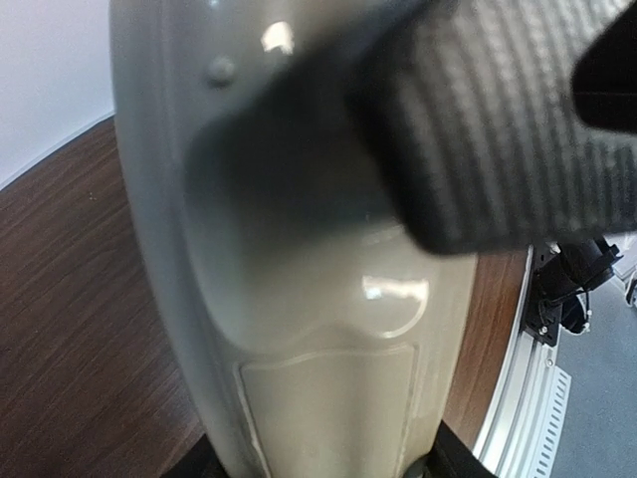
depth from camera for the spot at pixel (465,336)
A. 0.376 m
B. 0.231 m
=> A
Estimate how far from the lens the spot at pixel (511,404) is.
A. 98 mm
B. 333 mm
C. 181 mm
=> B
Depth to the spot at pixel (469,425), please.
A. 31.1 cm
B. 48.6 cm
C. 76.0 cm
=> A
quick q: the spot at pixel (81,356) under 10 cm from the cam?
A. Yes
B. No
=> B
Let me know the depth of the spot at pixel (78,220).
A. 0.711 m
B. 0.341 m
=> B
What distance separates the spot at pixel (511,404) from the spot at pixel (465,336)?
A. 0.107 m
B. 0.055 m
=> A
